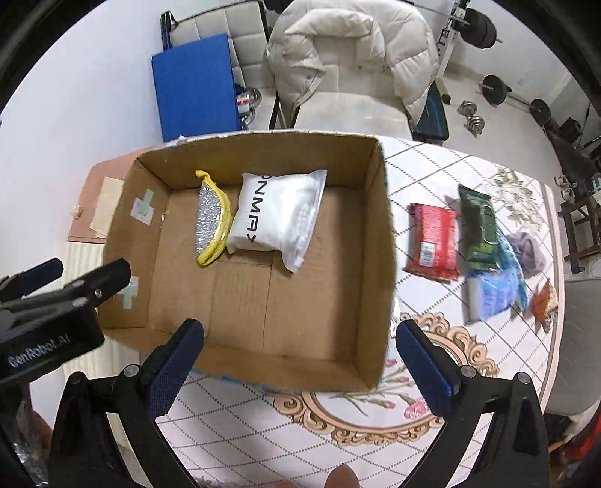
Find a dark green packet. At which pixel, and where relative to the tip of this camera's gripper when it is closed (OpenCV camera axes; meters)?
(479, 229), offset (0.249, -0.072, 0.117)

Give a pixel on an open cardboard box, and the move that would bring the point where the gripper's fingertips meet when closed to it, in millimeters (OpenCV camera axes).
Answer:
(379, 240), offset (79, -50, 88)

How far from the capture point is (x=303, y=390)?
0.168 metres

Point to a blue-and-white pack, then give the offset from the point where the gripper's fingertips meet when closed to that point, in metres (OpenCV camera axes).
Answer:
(490, 293), offset (0.260, 0.016, 0.101)

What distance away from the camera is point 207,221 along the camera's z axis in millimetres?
280

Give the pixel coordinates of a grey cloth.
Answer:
(528, 252)

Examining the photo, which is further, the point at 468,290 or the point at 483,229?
the point at 468,290

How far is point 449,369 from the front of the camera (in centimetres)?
6.7

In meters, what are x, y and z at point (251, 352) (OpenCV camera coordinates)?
(-0.059, 0.124, 0.270)

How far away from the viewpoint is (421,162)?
0.313 m

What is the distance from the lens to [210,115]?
0.634m

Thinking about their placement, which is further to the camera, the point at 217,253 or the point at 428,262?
the point at 217,253

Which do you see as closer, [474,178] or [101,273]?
[101,273]

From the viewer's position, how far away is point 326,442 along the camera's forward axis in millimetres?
249

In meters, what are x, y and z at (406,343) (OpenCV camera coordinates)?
(0.051, 0.042, 0.096)

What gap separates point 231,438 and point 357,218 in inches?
14.91

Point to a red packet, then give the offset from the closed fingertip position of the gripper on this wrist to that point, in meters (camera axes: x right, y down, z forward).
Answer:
(432, 244), offset (0.170, -0.050, 0.130)

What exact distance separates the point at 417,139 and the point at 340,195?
1092 mm

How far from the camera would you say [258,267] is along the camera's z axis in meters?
0.301

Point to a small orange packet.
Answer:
[545,300]

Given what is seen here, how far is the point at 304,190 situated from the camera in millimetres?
261

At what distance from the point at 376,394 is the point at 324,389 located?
0.146 metres

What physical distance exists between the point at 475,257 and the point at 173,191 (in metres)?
0.474
